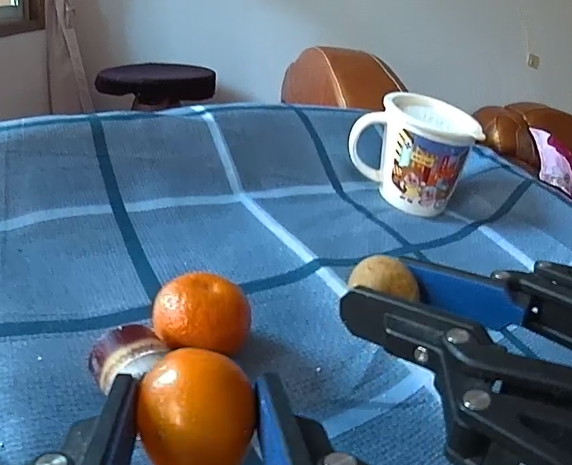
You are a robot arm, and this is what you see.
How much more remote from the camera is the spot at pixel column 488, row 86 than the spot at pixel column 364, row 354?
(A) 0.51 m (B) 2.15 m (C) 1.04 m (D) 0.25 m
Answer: (B)
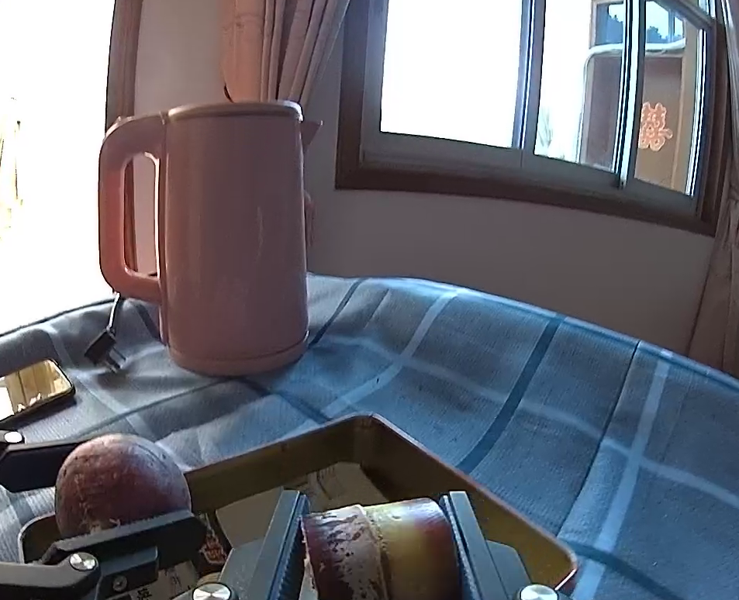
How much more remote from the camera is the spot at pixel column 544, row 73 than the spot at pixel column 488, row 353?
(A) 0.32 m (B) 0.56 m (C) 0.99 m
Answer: (C)
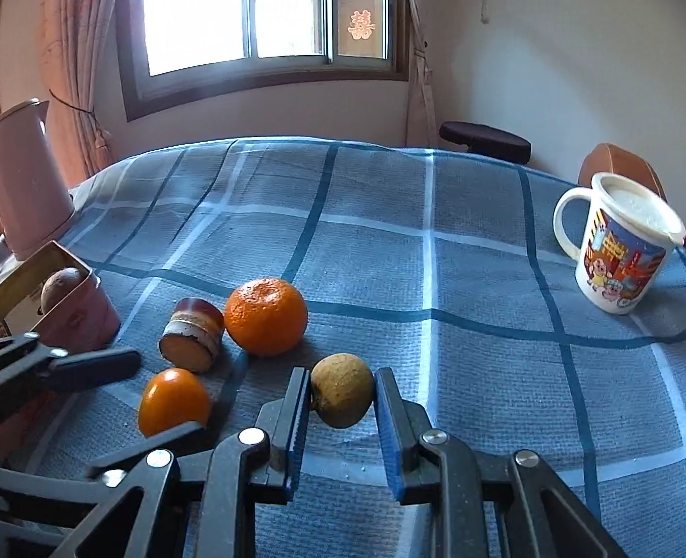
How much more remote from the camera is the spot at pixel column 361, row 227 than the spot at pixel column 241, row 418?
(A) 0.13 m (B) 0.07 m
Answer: (A)
